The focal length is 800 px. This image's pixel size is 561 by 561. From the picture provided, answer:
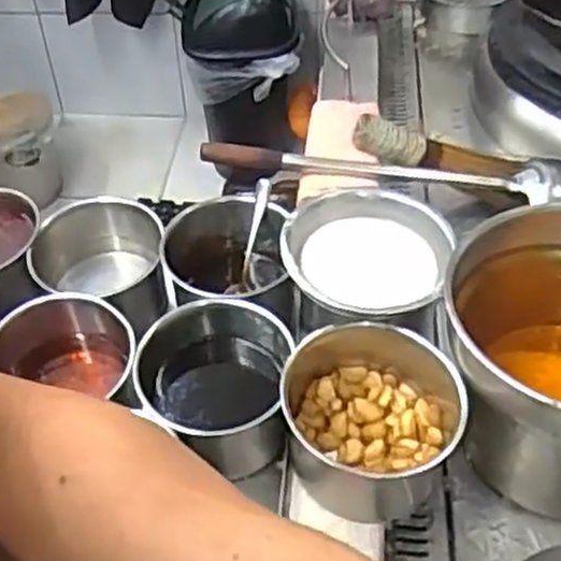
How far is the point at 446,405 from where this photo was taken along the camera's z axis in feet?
2.587

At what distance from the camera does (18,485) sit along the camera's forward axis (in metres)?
0.372

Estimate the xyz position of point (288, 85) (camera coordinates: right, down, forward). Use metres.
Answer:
(0.018, -0.479, 1.930)

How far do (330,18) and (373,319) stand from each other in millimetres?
745

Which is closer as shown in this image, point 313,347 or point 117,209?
point 313,347

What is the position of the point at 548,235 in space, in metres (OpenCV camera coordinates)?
(0.261, -0.047, 0.821)

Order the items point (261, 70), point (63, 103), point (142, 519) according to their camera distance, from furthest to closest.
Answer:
point (63, 103)
point (261, 70)
point (142, 519)

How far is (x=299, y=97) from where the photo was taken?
1943 millimetres

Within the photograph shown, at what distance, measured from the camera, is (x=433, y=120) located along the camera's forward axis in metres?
1.284

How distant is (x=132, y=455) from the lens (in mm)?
386

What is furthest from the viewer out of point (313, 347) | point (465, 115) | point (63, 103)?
point (63, 103)

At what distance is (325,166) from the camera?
1036mm

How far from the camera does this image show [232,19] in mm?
1899

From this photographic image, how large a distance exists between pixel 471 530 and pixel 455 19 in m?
0.938

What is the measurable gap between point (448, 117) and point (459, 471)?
2.033 ft

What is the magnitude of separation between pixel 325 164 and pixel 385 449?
39.8 cm

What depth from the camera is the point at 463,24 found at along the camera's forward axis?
1.435 m

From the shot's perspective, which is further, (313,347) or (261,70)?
(261,70)

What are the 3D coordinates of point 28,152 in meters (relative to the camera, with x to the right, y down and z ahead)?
(-0.636, -0.324, 1.938)

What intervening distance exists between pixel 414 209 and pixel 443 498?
29.4cm

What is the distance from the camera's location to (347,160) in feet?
3.409

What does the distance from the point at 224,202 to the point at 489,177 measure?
13.32 inches
